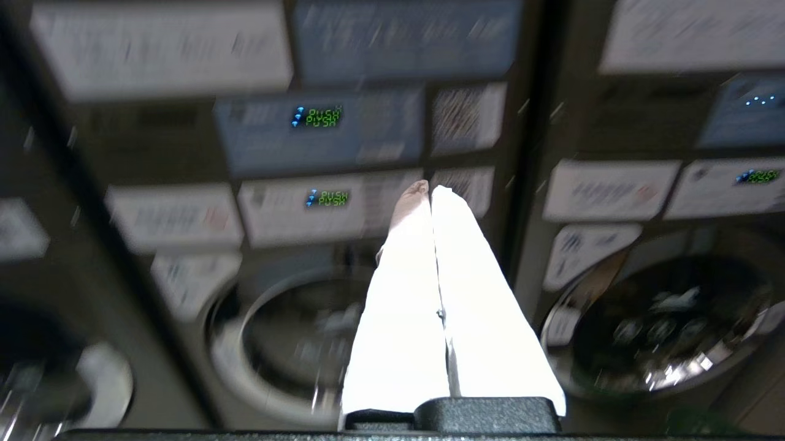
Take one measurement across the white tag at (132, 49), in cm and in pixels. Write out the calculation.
Physical span ≈ 28.5 cm
Edges: (43, 52), (288, 44)
Apparent span = √((288 − 43)² + (52 − 44)²) = 245 px
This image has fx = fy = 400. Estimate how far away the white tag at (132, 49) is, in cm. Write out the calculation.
Distance = focal length × physical span ÷ apparent span = 400 × 28.5 ÷ 245 = 46.5 cm
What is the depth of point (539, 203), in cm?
69.9
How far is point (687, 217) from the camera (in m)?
0.695
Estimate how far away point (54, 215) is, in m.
0.622
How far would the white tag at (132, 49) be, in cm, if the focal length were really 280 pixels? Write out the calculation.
Distance = focal length × physical span ÷ apparent span = 280 × 28.5 ÷ 245 = 32.6 cm
